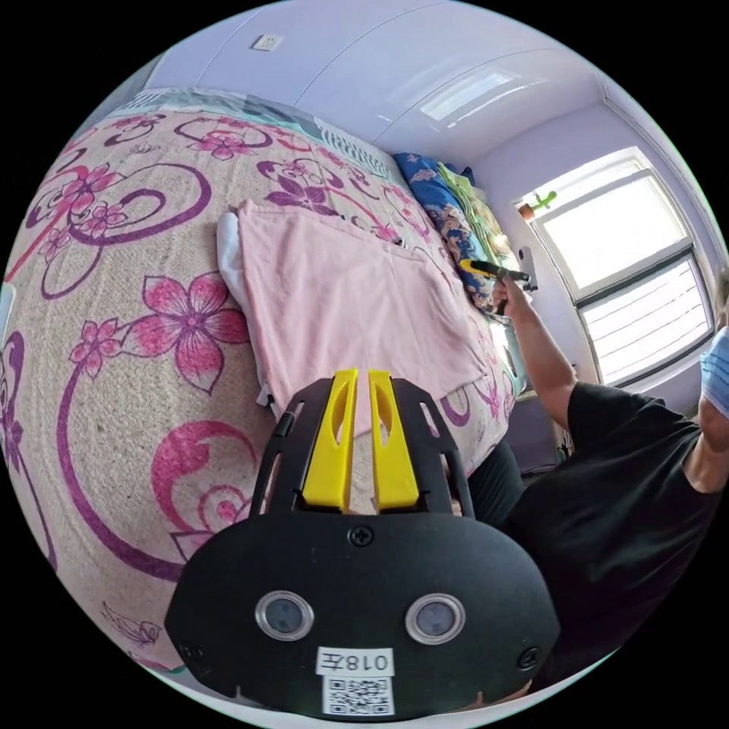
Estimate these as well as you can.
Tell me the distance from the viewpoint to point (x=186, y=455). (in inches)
4.7

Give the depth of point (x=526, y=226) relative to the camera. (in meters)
0.961

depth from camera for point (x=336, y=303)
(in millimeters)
278

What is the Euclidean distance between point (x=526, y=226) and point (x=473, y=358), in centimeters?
123.9

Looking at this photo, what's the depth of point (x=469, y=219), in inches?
31.4

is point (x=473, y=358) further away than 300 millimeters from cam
Yes.

